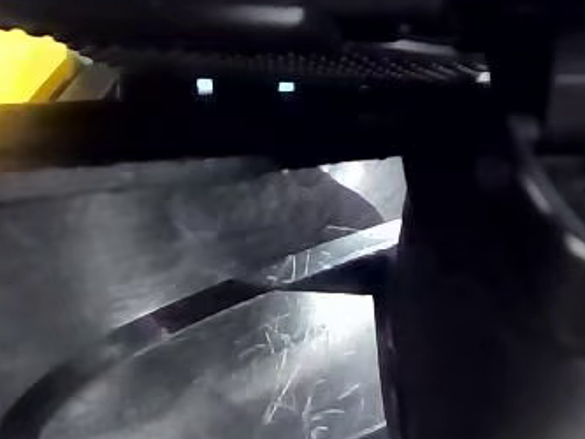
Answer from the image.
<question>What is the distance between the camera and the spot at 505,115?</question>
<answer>6 cm</answer>
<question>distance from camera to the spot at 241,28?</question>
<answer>6 cm</answer>
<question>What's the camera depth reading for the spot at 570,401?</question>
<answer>6 cm</answer>
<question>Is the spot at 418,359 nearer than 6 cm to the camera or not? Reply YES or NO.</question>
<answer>NO</answer>
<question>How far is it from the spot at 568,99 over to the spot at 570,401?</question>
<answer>4 cm</answer>
